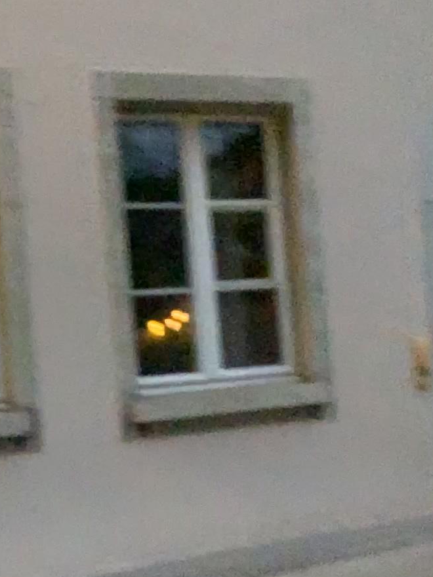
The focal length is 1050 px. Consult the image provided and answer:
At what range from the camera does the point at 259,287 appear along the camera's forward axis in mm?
4974

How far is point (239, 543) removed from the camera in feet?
15.3

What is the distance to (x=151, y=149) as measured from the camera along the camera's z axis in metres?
4.89

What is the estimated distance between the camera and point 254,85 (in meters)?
4.94

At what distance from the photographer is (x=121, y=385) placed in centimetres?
452

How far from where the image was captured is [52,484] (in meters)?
4.35

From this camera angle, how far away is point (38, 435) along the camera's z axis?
14.2 ft

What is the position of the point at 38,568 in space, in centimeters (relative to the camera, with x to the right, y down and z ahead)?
(-74, 116, 427)

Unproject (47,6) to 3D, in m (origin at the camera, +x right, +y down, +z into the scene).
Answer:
(-0.72, -1.20, 4.56)

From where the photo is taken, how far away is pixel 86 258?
14.8 ft

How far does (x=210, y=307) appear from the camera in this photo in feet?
16.1
